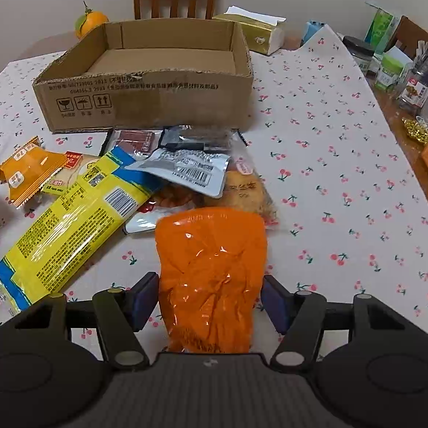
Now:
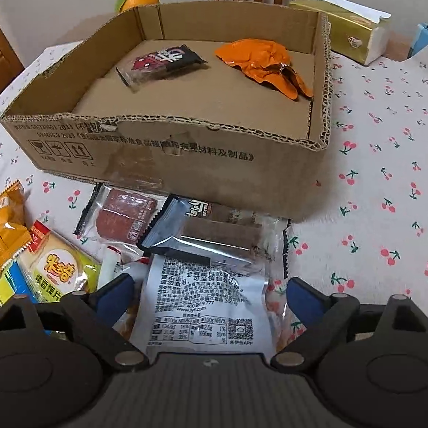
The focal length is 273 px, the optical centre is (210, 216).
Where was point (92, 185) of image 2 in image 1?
[103, 132]
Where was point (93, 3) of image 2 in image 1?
[23, 32]
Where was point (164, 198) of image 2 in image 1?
[159, 130]
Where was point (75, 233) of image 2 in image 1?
[98, 158]
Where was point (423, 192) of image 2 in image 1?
[316, 116]
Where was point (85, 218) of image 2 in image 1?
[105, 148]
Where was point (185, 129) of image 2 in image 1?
[184, 73]
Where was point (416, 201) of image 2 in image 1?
[313, 120]
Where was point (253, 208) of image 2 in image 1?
[217, 123]
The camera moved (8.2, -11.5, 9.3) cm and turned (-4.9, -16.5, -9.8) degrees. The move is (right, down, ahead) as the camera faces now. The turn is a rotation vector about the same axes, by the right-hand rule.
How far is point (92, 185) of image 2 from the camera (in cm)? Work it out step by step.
Same point in image 1: (103, 132)
Lens distortion: too large to triangulate
Estimated depth ≈ 22.2 cm
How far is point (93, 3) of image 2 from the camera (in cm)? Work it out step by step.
Same point in image 1: (23, 32)
Lens distortion: too large to triangulate
Estimated depth ≈ 100.4 cm
